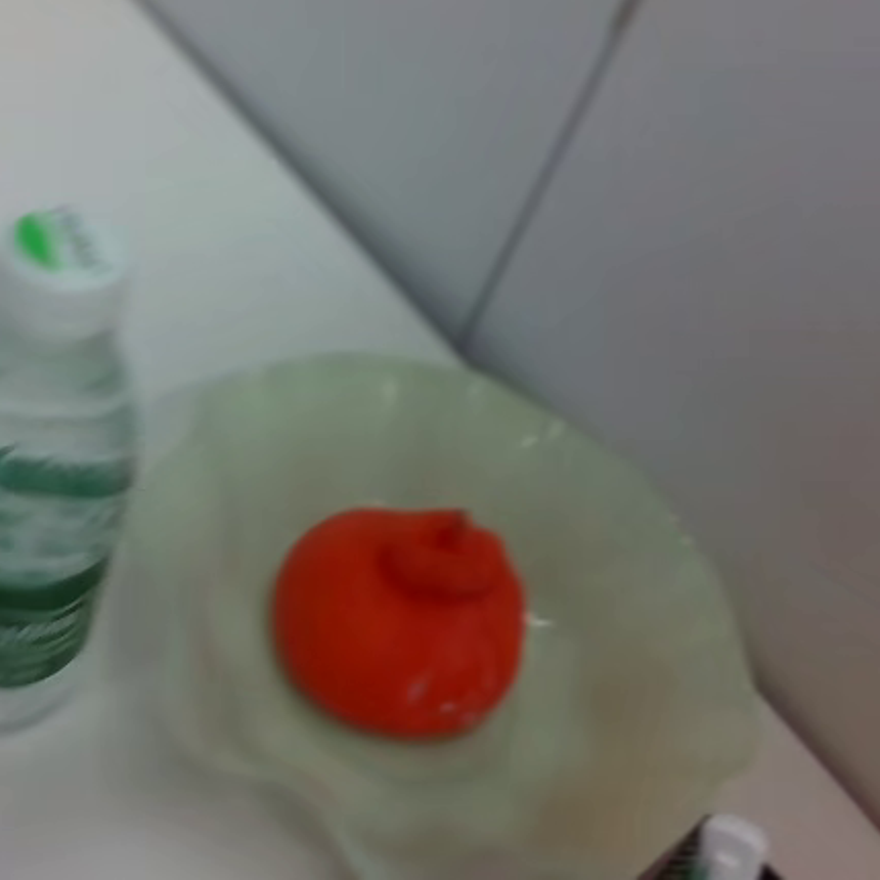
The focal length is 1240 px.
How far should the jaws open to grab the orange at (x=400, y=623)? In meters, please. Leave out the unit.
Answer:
0.087
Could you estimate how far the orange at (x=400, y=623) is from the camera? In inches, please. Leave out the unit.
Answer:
15.9
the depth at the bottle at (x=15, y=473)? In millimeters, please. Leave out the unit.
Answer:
316
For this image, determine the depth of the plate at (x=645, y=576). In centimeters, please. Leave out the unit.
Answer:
46.2
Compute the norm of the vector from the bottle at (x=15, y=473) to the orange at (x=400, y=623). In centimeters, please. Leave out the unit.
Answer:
14.8
